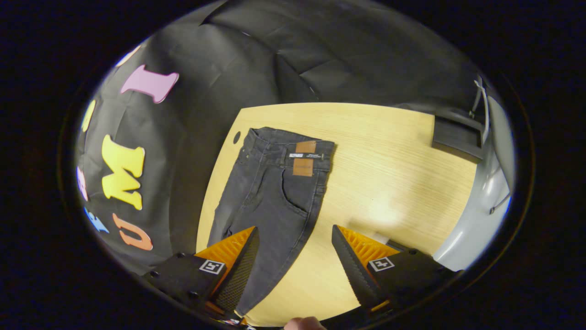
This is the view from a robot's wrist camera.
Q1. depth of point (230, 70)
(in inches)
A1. Approx. 18.2 inches.

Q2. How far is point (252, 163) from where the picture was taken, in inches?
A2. Approx. 14.1 inches.

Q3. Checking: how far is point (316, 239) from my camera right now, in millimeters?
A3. Approx. 213 millimeters.

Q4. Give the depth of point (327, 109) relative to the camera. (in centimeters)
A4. Approx. 26.1 centimeters.

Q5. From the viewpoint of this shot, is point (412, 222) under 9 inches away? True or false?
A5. True.

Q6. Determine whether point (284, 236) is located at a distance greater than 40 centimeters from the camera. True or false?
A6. False.

